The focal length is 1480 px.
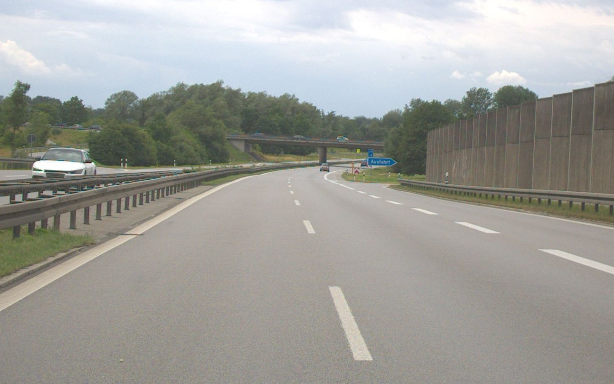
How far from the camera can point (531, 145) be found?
6913 centimetres

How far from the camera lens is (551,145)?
63.7 m

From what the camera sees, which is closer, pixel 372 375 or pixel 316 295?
pixel 372 375

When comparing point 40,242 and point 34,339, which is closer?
point 34,339

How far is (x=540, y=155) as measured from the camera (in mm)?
66028

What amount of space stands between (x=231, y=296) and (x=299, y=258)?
618cm

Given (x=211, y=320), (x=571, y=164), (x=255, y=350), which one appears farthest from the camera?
(x=571, y=164)

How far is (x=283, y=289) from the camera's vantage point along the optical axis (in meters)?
17.1

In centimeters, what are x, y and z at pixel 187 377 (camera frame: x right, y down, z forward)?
(-82, 127, 1019)

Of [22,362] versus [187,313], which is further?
[187,313]

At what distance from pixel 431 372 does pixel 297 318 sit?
3.56 m

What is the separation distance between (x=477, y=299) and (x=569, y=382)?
5.95m

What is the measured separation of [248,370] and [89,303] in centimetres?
482

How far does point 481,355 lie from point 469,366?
572mm

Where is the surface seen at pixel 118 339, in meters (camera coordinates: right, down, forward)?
(-1.57, 1.21, 12.35)

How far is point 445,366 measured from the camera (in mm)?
10799

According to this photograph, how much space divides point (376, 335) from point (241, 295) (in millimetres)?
3766

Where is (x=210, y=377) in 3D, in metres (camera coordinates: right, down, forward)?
(-0.67, 1.28, 10.34)

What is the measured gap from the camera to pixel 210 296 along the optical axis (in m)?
16.1

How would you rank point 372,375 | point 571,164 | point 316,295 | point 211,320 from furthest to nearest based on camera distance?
point 571,164 > point 316,295 > point 211,320 > point 372,375

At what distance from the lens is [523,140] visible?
71307mm

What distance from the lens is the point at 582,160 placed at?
56.8m

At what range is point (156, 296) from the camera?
16068 millimetres
